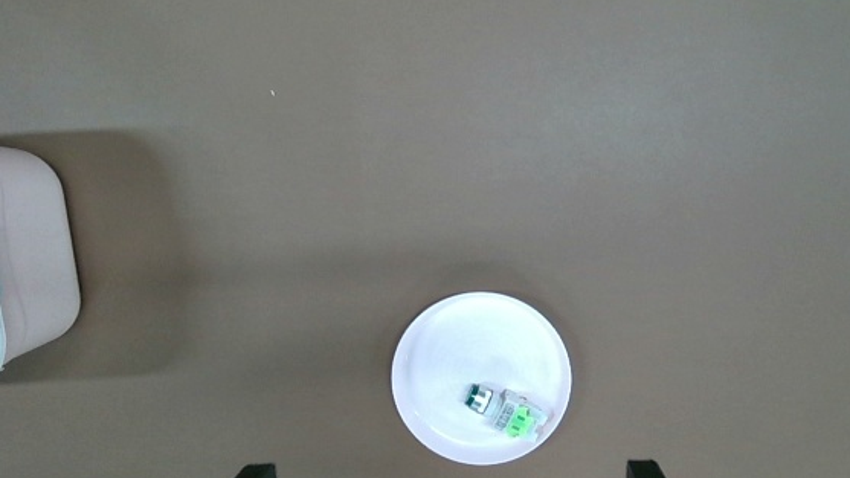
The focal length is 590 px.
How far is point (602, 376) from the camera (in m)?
0.617
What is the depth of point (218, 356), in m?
0.622
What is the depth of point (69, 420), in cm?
63.5
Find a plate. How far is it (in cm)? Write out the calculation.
Position in the image: (473, 338)
Endpoints: (392, 378), (569, 378)
Size in pixels = 569 - 392 = 177 px
Actual size ≈ 18.1 cm
Depth = focal length * actual size / size in pixels = 590 * 18.1 / 177 = 60.3 cm
